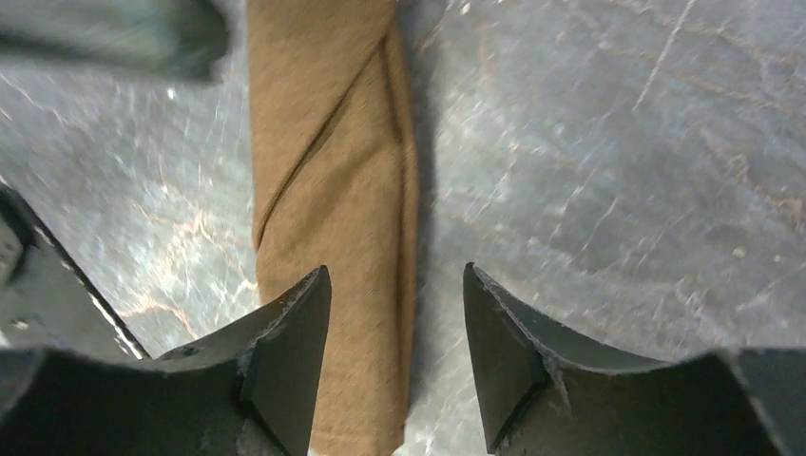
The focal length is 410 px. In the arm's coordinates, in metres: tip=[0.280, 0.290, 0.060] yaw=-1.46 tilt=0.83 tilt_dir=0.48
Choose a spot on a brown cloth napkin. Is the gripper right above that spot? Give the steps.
Brown cloth napkin: at (334, 151)
Where the gripper would land: (439, 250)
Error right in the image ≈ -0.035 m
Error up in the image ≈ 0.046 m
Image right, in the arm's axes = (cos(yaw), sin(yaw)) = (cos(-1.46), sin(-1.46)) = (0.111, -0.994)
Image up, in the arm's axes = (-sin(yaw), cos(yaw)) = (0.994, 0.111)
Move = error right × image right + error up × image up = -0.035 × (0.111, -0.994) + 0.046 × (0.994, 0.111) = (0.042, 0.040) m
Goal = tip + move = (0.280, 0.290) + (0.042, 0.040) = (0.322, 0.330) m
Distance to move = √(0.042² + 0.040²) = 0.058 m
Lined up (within 0.02 m)? 0.058 ≥ 0.02, so no
